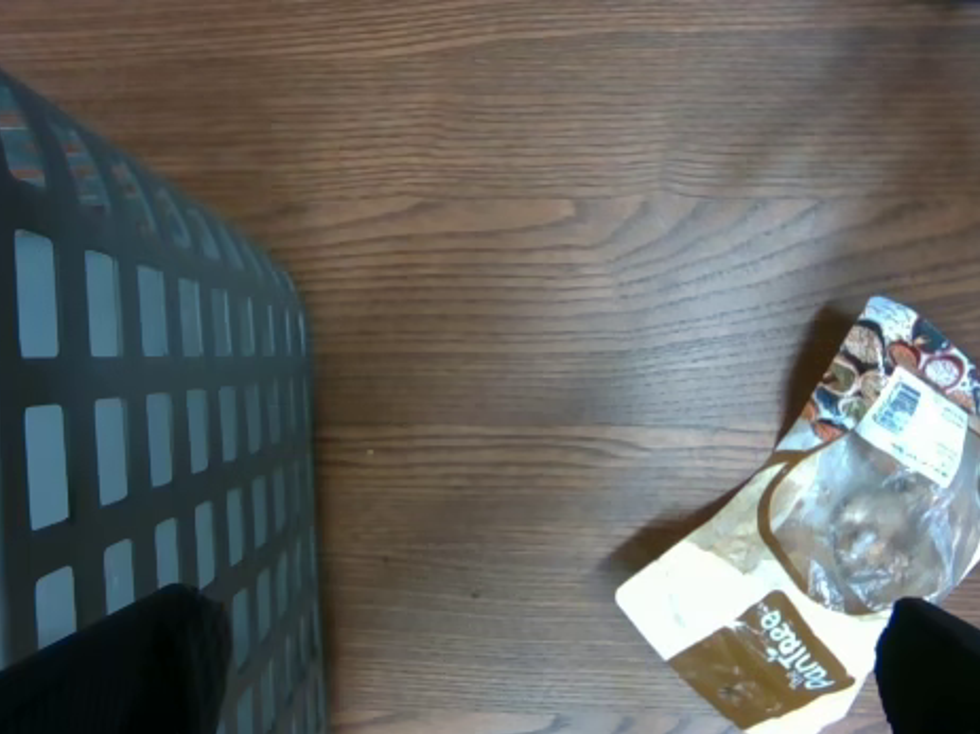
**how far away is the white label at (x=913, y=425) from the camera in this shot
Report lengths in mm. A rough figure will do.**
320 millimetres

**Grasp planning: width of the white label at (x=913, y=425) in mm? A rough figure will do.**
47 millimetres

